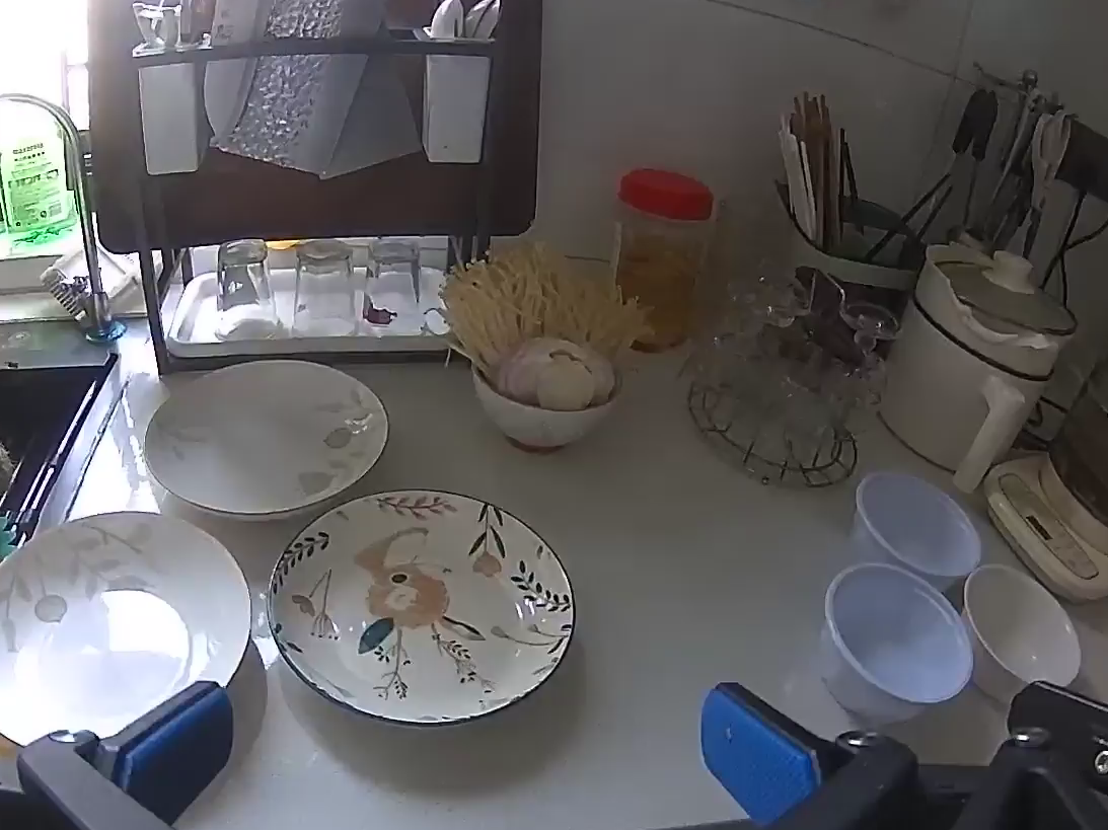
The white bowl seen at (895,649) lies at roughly forty-nine centimetres from the camera.
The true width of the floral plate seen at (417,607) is eighteen centimetres.
